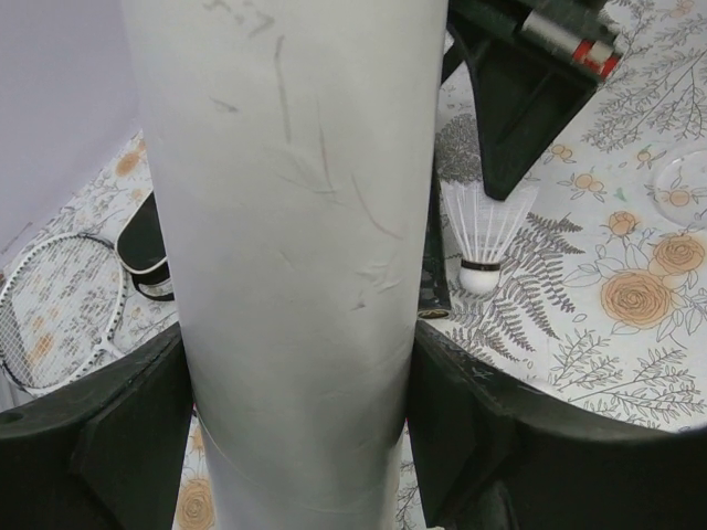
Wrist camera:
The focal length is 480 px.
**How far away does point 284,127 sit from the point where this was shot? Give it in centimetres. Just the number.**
7.6

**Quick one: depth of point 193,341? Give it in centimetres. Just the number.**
10.5

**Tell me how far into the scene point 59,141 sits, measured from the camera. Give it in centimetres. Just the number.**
60.5

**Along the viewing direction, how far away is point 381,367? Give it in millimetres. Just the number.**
107

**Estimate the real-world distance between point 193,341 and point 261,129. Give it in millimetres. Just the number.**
53

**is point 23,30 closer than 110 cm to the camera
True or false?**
true

